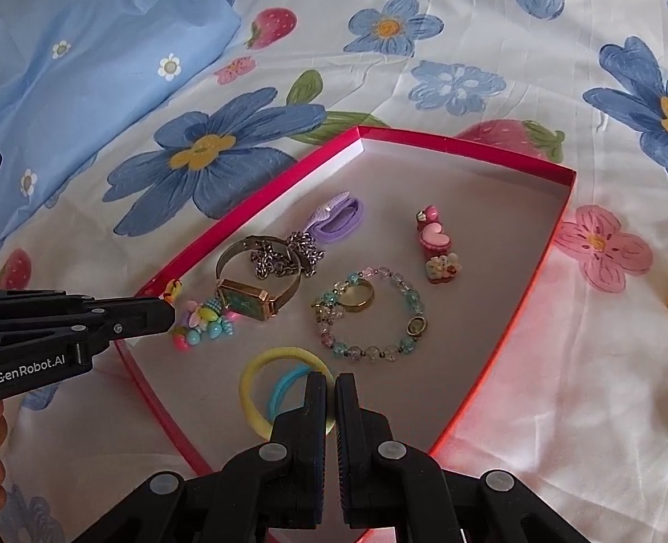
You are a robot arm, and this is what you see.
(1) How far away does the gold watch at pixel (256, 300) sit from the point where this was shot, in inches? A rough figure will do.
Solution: About 8 in
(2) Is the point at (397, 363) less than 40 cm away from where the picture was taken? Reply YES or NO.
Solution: YES
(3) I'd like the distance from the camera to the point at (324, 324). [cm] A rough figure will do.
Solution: About 20 cm
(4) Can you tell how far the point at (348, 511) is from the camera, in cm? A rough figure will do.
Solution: About 6 cm
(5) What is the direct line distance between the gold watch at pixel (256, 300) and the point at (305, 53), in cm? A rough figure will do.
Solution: About 45 cm
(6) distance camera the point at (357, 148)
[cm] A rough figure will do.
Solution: About 33 cm
